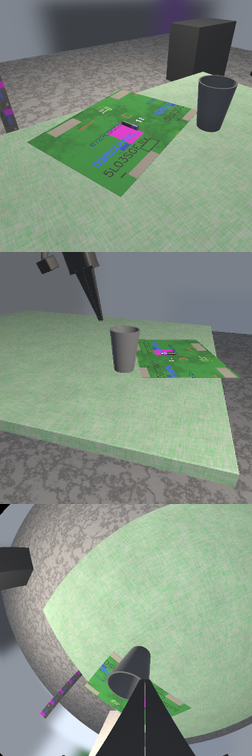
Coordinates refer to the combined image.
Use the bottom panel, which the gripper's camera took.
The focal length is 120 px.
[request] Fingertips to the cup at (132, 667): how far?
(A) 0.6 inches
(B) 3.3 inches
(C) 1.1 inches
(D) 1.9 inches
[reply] (D)
